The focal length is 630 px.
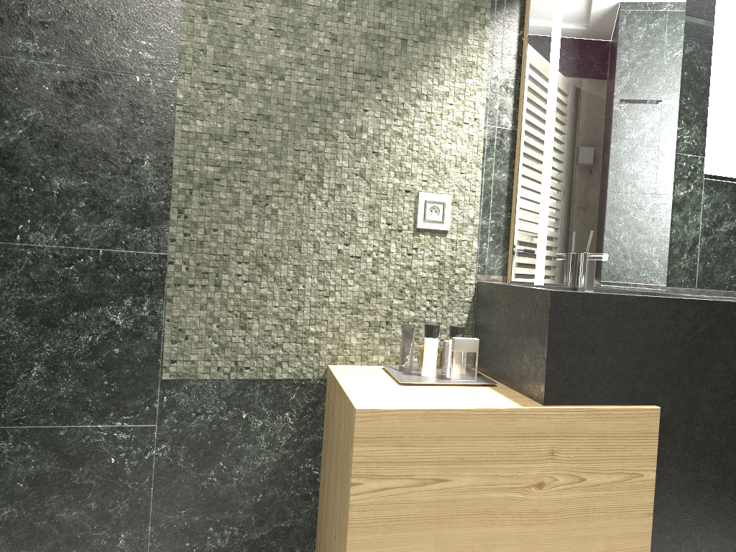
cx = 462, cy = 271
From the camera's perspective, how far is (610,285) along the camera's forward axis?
2459mm

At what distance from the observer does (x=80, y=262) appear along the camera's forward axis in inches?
76.0

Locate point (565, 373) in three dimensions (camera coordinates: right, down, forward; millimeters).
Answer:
(290, 287, 1767)

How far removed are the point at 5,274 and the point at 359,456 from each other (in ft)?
4.03

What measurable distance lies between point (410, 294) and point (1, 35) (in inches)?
57.6

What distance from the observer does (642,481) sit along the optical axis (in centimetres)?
183

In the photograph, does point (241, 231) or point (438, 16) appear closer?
point (241, 231)

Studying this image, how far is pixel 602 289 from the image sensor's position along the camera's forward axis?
8.03 feet

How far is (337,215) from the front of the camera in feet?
7.10

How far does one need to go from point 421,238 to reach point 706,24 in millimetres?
1525

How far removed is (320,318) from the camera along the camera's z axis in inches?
84.9

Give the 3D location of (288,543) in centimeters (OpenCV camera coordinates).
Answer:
(-59, 93, 215)

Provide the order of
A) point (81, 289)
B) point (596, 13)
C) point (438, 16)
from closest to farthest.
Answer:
point (81, 289), point (438, 16), point (596, 13)

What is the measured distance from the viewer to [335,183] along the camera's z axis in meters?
2.16

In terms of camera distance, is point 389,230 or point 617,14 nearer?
point 389,230

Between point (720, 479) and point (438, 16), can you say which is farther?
point (438, 16)

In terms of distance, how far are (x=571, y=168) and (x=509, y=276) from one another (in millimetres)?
476

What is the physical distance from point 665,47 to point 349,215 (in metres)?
1.43

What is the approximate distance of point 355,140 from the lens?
2.18 meters

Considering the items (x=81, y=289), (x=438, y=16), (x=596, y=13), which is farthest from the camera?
(x=596, y=13)

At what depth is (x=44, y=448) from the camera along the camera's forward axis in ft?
6.28

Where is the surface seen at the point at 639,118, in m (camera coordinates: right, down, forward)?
(0.70, -0.60, 2.48)

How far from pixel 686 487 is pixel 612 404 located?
379mm
